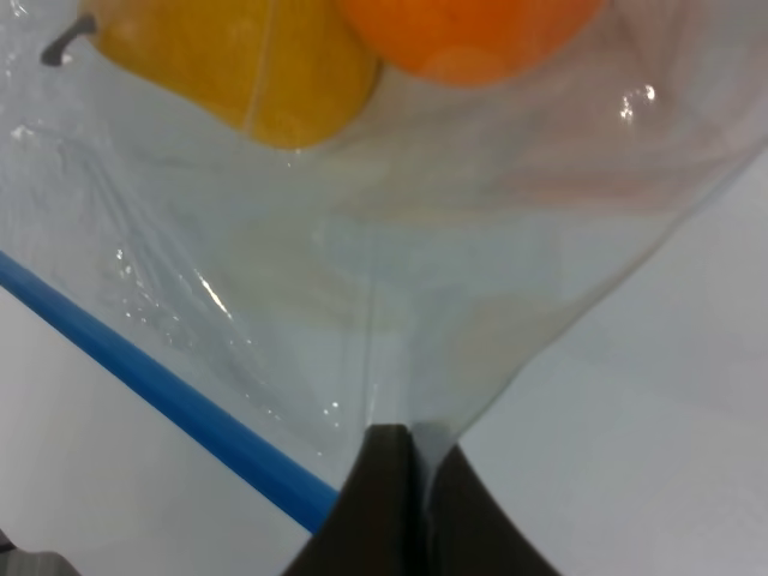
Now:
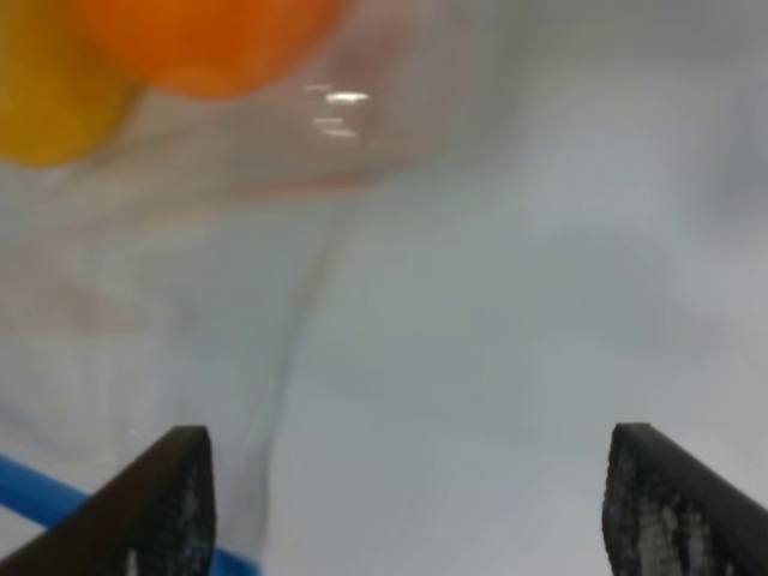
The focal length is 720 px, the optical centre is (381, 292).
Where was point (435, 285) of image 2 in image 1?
[757, 274]
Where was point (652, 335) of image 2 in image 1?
out of view
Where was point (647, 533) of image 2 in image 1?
on the gripper
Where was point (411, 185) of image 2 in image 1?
[724, 160]
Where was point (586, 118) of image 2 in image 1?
out of view
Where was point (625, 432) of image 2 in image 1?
on the gripper
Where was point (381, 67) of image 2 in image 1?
[684, 29]
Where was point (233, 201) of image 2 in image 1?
[503, 186]
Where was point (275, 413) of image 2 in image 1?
[554, 412]
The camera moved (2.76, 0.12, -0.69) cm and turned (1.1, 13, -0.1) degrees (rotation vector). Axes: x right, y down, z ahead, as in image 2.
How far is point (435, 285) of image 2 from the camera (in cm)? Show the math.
Match in image 1: (757, 274)
Lens distortion: small
With the camera's turn undone = (757, 274) rotated by (-1.1, -13, 0.1) degrees = (568, 289)
Disparity in x = 568 − 435 = 133 px
Pixels from centre = 568 − 381 = 187 px
Depth = (focal length × move right − pixels from centre × move ahead) ÷ disparity = (720 × 2.76 − 187 × (-0.69)) ÷ 133 = (1987.2 − (-129.03)) ÷ 133 = 2116.23 ÷ 133 = 15.9 cm
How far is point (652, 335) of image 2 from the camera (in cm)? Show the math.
Match in image 1: out of view, so can't triangulate
Depth ≈ 14.6 cm
